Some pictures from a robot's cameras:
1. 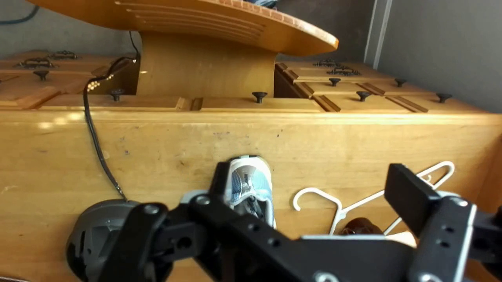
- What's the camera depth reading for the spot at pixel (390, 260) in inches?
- 3.4 in
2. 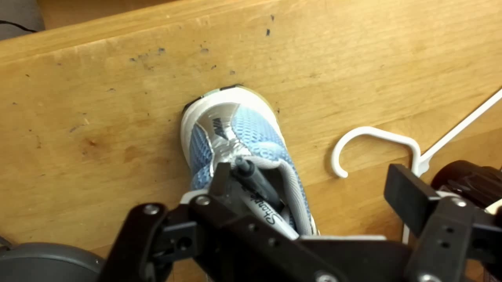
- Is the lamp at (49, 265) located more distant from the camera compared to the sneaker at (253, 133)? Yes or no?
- Yes
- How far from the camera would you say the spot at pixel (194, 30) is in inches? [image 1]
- 23.5 in
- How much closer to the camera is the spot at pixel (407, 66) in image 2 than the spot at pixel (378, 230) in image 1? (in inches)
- 11.2 in
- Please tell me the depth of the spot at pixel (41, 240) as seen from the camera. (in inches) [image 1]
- 21.1 in
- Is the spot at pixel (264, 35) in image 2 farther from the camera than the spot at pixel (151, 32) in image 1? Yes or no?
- No
